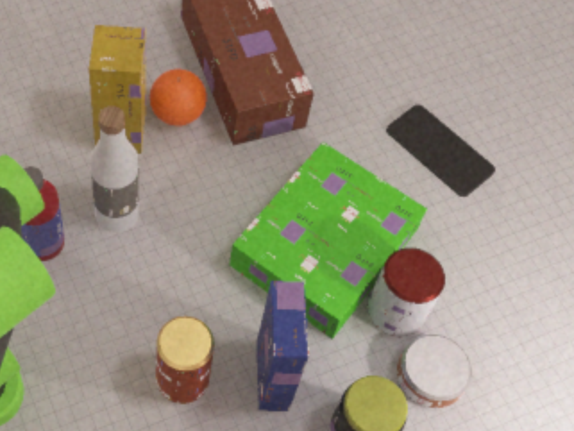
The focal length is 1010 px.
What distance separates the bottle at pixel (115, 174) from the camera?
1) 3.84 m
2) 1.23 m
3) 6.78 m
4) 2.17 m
2

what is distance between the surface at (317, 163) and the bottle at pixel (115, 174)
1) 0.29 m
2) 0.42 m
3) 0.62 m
1

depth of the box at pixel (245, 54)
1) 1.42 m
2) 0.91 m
1

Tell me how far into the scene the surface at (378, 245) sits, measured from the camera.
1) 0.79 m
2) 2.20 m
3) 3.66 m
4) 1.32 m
4

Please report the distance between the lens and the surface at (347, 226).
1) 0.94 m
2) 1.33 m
2

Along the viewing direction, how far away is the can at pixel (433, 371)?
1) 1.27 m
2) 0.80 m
1

